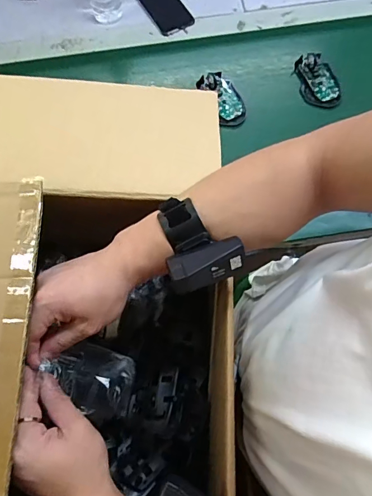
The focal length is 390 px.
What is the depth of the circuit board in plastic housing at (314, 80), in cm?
74.8
